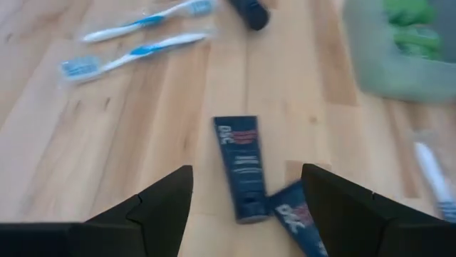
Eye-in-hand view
(1) In the wrist camera image, what side-to-side and up-down translation aligns the tool tip with the toothbrush @ (x=81, y=68), in millimeters?
Solution: left by 159 millimetres, then up by 36 millimetres
(2) Estimate how much forward motion is left before the fingertips come level with the toothbrush @ (x=81, y=68). (in millimeters)
Solution: 140 millimetres
